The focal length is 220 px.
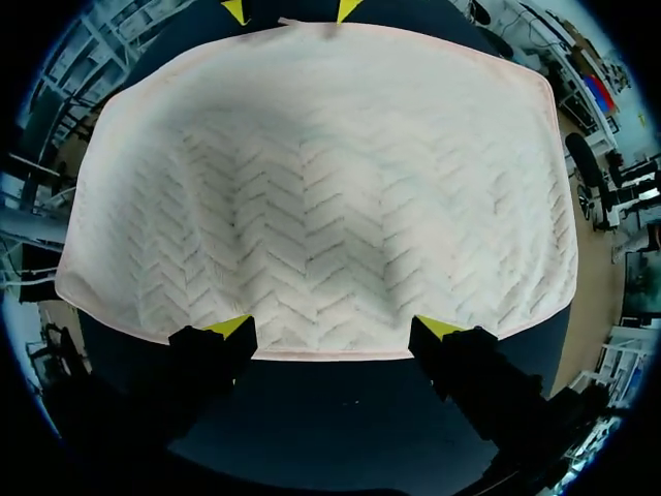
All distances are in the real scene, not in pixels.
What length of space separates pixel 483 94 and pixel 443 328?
0.257 m

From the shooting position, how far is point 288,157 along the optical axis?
0.149 metres

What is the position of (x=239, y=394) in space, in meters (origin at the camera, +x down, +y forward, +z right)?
(0.119, 0.132, -0.077)

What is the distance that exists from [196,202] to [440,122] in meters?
0.217

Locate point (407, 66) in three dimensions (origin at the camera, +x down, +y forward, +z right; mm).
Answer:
(-191, 164, 77)

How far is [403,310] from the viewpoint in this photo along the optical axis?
13.5 centimetres

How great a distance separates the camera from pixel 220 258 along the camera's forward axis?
5.45 inches

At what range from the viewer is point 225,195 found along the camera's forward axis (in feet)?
0.477

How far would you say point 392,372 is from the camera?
13.4 centimetres

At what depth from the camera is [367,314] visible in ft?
0.440

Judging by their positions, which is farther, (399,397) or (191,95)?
(191,95)

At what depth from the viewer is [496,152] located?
0.152m

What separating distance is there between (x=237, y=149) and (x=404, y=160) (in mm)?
132

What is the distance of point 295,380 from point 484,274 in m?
0.162

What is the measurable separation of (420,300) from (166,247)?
0.201m

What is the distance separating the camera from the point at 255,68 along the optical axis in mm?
165

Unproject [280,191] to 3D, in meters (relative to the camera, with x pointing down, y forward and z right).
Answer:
(-0.037, 0.145, -0.038)

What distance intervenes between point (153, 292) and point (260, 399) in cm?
12.9

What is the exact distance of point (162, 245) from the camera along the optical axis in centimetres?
14.2
